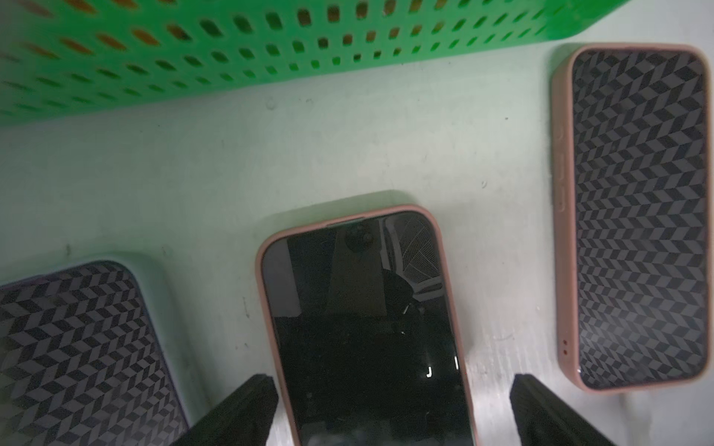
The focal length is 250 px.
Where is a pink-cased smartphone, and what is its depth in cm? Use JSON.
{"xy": [367, 328], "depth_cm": 10.3}
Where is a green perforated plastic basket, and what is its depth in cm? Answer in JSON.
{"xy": [347, 58], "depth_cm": 9.6}
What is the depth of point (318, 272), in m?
0.101
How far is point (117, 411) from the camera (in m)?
0.090
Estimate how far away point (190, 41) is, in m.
0.070
